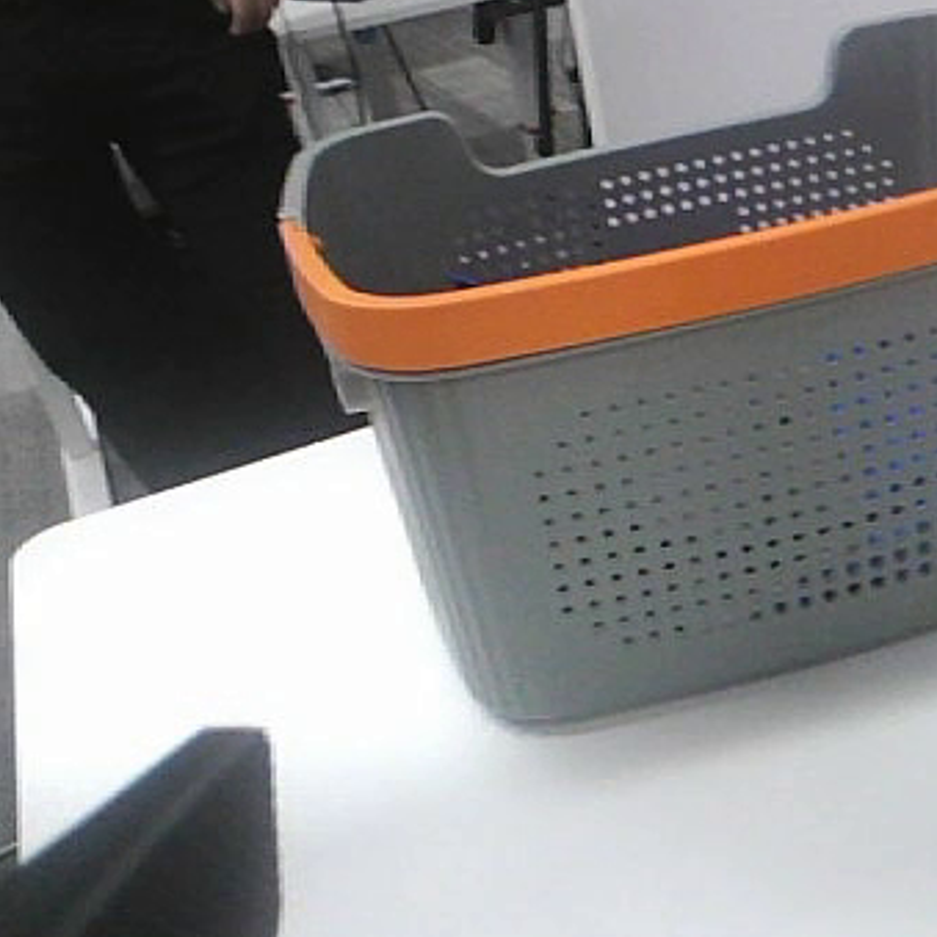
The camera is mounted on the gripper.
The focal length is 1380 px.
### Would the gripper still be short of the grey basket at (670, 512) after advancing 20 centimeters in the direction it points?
Yes

